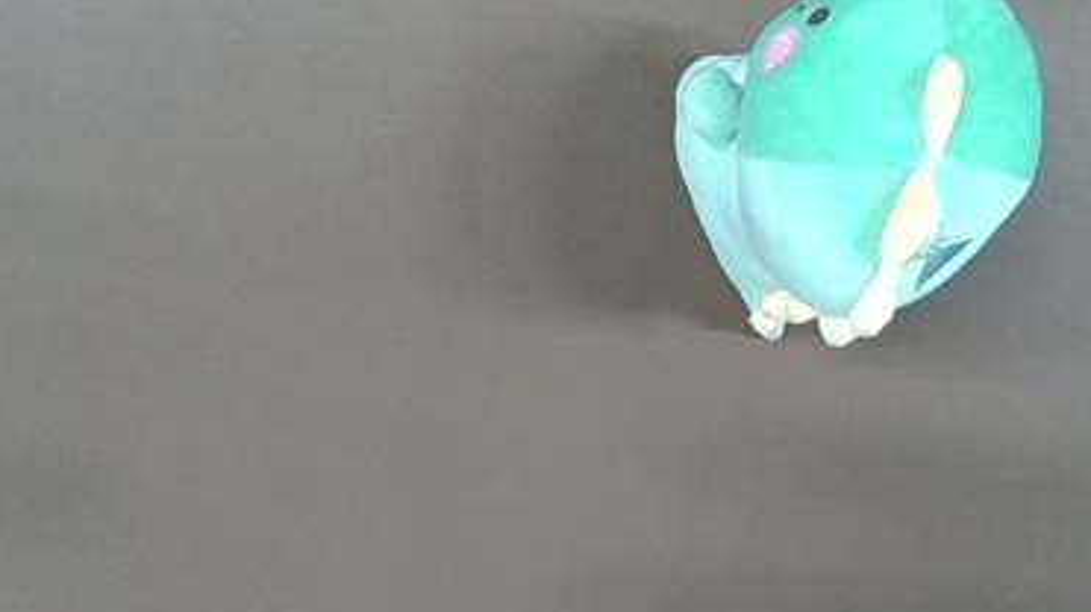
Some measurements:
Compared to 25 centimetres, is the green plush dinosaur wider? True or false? False.
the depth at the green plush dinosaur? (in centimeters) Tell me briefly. About 37.7 centimetres from the camera.
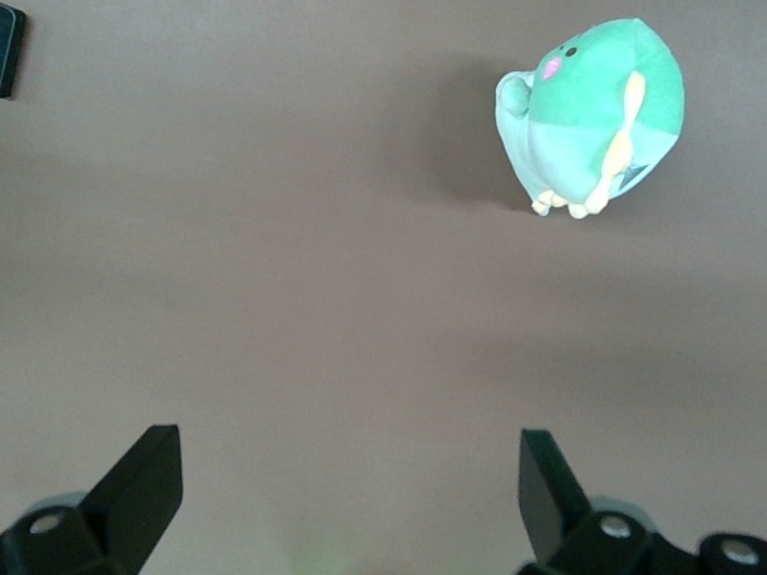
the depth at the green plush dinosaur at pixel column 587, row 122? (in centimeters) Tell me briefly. About 37.7 centimetres from the camera.
